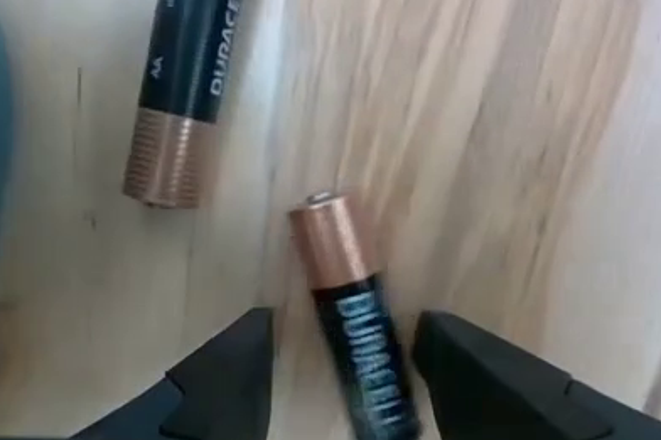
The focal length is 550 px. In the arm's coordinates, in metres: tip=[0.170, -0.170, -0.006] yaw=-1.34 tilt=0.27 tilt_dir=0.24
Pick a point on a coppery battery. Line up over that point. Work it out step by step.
Coppery battery: pixel (356, 326)
Where the gripper would land: (349, 344)
Gap right in the picture ≈ 0.000 m
Gap up in the picture ≈ 0.006 m
Picture right, in the arm's axes = (cos(yaw), sin(yaw)) = (cos(-1.34), sin(-1.34)) = (0.229, -0.973)
Picture up, in the arm's axes = (-sin(yaw), cos(yaw)) = (0.973, 0.229)
Move = gap right × picture right + gap up × picture up = 0.000 × (0.229, -0.973) + 0.006 × (0.973, 0.229) = (0.006, 0.001) m
New position = tip + move = (0.170, -0.170) + (0.006, 0.001) = (0.176, -0.169) m
Distance to move = √(0.006² + 0.001²) = 0.006 m
Already lined up (within 0.02 m)? 0.006 < 0.02, so yes
